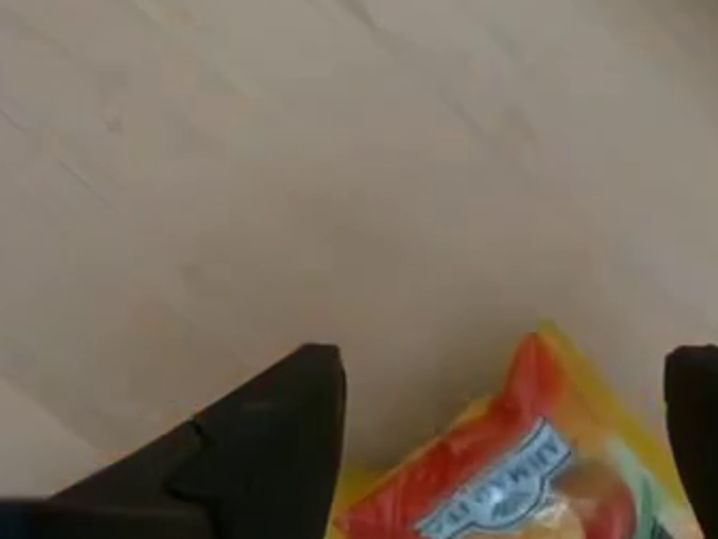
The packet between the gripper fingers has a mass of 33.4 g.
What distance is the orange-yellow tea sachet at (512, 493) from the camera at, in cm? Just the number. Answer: 12.3
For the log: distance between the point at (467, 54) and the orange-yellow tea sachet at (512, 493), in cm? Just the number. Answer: 8.4
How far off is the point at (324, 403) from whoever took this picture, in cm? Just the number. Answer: 9.1
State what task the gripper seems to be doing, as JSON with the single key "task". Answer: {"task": "picking up or placing a packet"}
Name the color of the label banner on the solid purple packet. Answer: The packet is red and yellow, not purple; its banner is pale blue-grey.
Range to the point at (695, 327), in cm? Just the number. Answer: 13.6
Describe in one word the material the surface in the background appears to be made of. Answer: Wood
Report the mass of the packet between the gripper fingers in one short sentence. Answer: The packet has a mass of 33.4 g.
